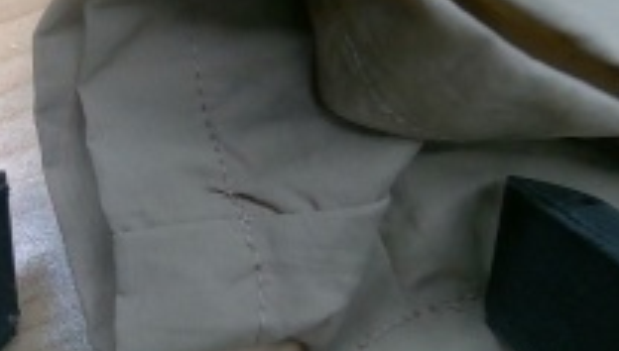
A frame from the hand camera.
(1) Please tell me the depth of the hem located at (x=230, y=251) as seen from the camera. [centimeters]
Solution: 8.6
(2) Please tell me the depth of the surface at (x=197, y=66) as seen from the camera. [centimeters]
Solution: 8.9
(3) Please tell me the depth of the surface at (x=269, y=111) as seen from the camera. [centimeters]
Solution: 9.3
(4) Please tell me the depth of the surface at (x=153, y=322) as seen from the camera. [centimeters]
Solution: 8.0
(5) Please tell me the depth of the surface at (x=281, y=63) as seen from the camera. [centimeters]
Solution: 9.5
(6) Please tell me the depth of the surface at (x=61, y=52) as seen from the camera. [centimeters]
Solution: 8.5
